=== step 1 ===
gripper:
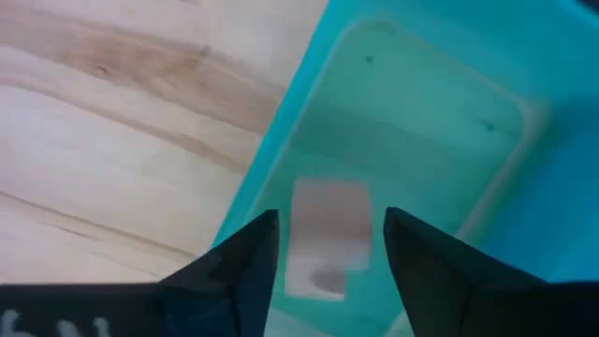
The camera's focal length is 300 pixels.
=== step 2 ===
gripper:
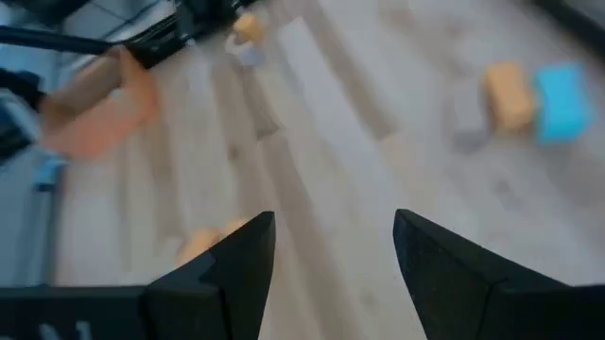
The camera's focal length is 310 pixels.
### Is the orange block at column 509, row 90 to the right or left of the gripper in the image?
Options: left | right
right

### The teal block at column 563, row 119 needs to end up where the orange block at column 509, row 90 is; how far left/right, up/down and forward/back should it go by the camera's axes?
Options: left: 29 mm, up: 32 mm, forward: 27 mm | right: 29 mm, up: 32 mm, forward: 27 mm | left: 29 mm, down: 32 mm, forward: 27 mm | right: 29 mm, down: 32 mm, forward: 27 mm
left: 29 mm, up: 32 mm, forward: 27 mm

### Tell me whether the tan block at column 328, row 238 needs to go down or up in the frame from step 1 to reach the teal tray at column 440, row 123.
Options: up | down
up

